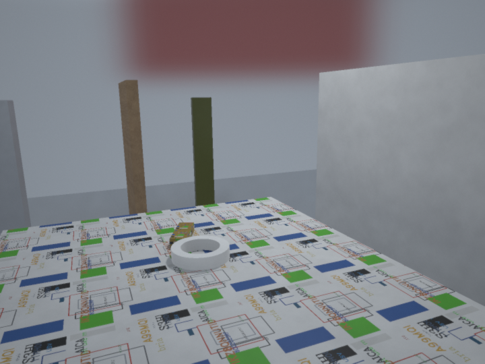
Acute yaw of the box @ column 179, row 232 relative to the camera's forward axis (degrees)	2
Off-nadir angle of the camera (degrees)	77
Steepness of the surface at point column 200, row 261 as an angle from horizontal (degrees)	89
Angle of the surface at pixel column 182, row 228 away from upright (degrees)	90
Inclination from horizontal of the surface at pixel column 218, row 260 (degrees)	90
